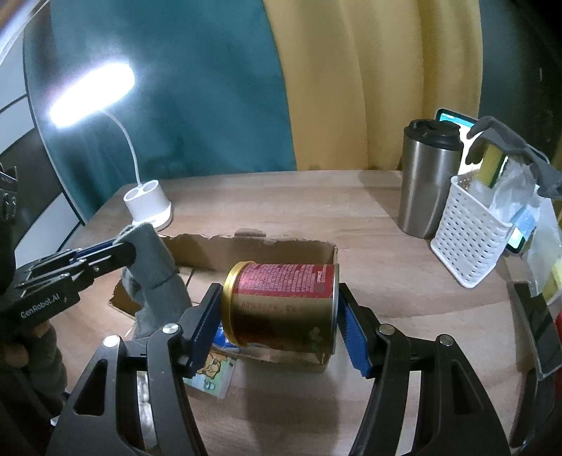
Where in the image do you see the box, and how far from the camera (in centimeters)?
(246, 245), 24.6 centimeters

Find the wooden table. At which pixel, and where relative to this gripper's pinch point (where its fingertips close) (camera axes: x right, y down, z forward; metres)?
[386,252], offset (0.150, -0.004, 0.149)

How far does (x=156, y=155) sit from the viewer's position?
1.665 ft

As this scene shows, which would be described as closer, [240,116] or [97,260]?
[97,260]

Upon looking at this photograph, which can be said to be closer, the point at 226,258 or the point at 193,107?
the point at 226,258

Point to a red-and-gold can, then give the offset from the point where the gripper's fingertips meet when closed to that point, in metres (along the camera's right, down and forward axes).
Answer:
[284,305], offset (0.002, 0.000, -0.029)

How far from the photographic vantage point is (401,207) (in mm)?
290

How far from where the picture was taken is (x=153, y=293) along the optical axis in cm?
16.1

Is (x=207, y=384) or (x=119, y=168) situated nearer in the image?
(x=207, y=384)

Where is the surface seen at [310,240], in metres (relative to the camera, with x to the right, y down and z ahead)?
(0.032, 0.011, 0.220)

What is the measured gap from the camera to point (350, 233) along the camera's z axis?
1.048 feet

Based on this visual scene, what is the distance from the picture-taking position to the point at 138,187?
1.293 feet

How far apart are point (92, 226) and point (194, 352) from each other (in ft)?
2.107

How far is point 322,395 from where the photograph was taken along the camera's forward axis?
161 millimetres

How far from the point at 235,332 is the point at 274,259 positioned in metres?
0.143

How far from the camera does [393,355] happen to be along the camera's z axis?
56mm

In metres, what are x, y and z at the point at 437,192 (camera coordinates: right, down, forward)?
(0.204, -0.048, 0.222)

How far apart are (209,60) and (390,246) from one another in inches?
18.33

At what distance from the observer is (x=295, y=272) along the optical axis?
4.40 inches

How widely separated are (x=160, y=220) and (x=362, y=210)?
0.388 metres
